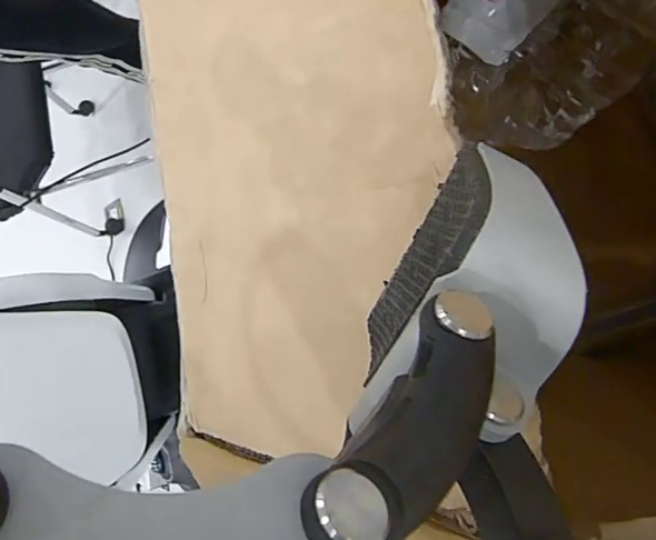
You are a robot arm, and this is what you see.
The z-distance from the camera to point (x=642, y=206) is 0.247m.
The extra depth of point (x=98, y=119) over point (x=121, y=417) is 1.268m.
In camera coordinates, point (x=81, y=359) has a depth of 0.454m.
The real-world distance between point (x=98, y=119) and point (x=55, y=48) is approximately 0.995m.
The distance separating point (x=434, y=331) and point (x=25, y=521) is roughly 0.056m.
